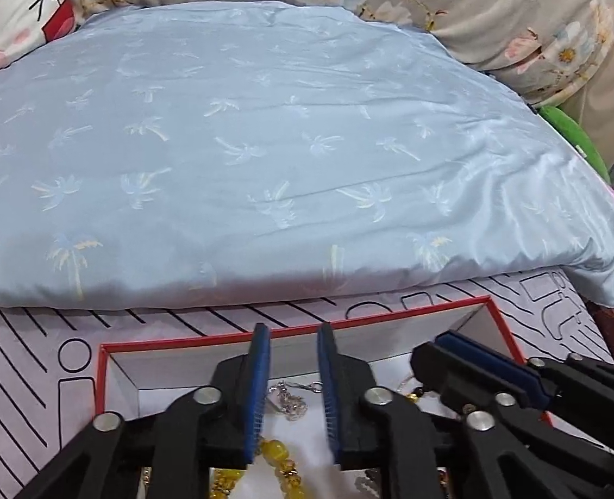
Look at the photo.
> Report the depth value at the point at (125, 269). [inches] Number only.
7.3
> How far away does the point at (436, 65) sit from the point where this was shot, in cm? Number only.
70.8
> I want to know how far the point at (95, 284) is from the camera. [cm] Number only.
17.7
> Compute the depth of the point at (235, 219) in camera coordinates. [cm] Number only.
23.2
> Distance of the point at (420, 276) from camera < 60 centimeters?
yes
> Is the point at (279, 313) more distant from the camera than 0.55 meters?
no
